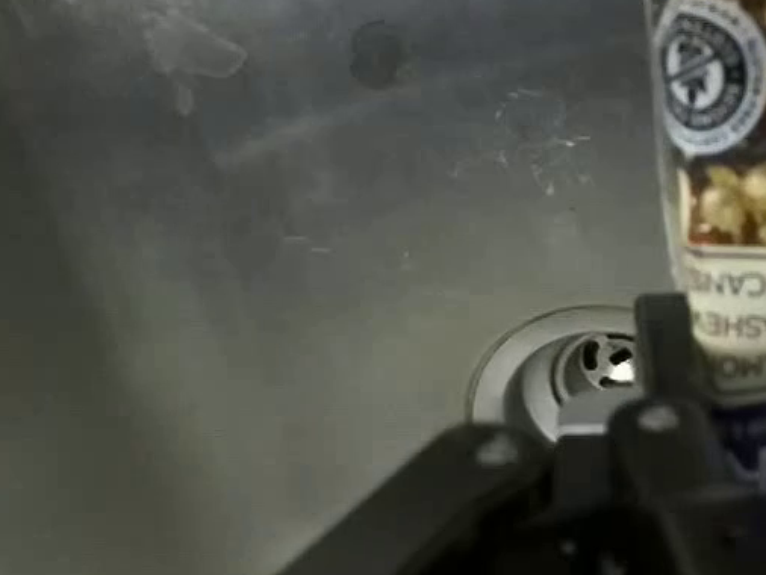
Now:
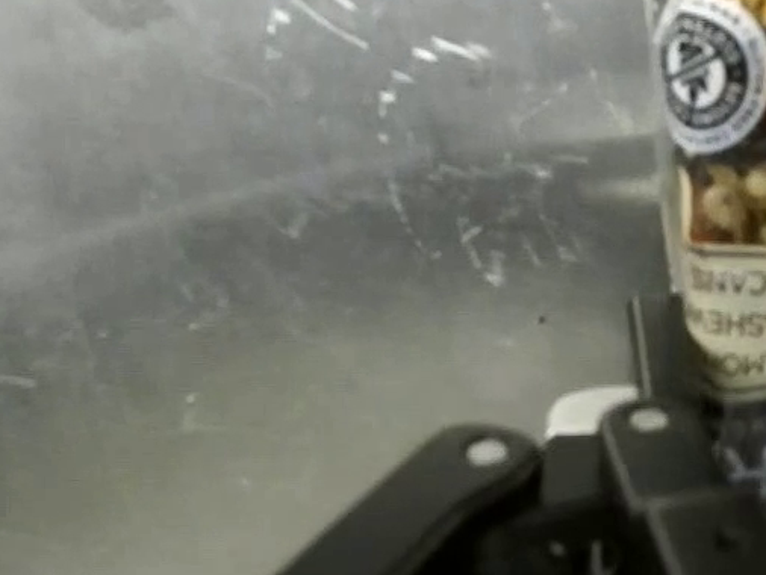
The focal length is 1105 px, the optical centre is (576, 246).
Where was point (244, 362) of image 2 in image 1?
[432, 235]
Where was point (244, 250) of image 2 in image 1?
[432, 184]
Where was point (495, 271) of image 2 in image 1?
[550, 188]
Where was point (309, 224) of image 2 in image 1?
[462, 171]
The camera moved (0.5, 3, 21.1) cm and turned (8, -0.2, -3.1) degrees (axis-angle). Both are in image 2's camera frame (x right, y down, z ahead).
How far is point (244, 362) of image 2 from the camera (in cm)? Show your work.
Same point in image 1: (432, 235)
Lens distortion: small
Corrected for the turn = (432, 235) rotated by (-8, 0.2, 3.1) degrees = (431, 382)
Parallax in x = 431 - 244 = 187 px
Pixels from centre = 431 - 576 = -145 px
Depth = (focal length · move right - pixels from centre · move ahead) / parallax = (1105 · 0.5 - (-145) · 21.1) / 187 = (552.5 - (-3059.5)) / 187 = 3612 / 187 = 19.3 cm
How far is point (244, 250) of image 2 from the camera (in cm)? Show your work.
Same point in image 1: (432, 184)
Lens distortion: small
Corrected for the turn = (432, 184) rotated by (-8, 0.2, 3.1) degrees = (435, 331)
Parallax in x = 435 - 244 = 191 px
Pixels from centre = 435 - 576 = -141 px
Depth = (focal length · move right - pixels from centre · move ahead) / parallax = (1105 · 0.5 - (-141) · 21.1) / 191 = (552.5 - (-2975.1)) / 191 = 3527.6 / 191 = 18.5 cm
